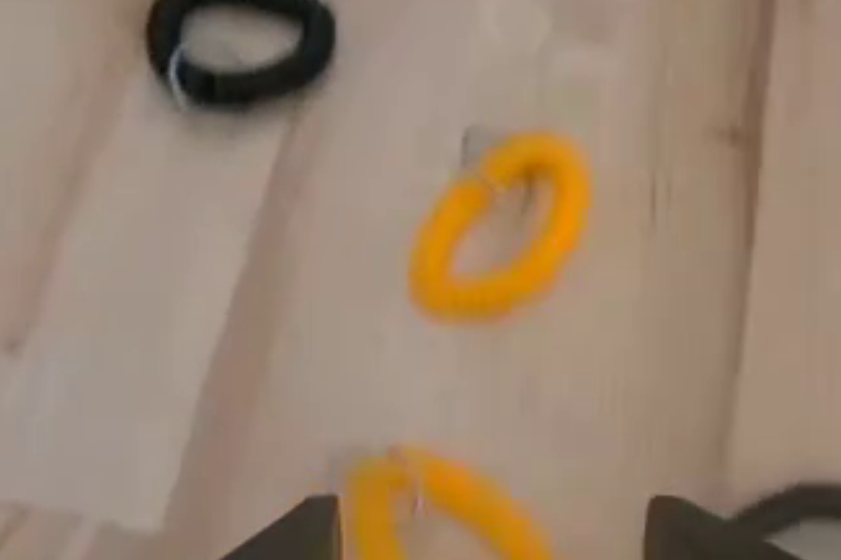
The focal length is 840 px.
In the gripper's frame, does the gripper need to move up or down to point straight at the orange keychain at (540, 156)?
Move the gripper up.

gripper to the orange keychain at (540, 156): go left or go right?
From what I can see, right.

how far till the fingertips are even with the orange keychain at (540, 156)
0.154 meters or so.

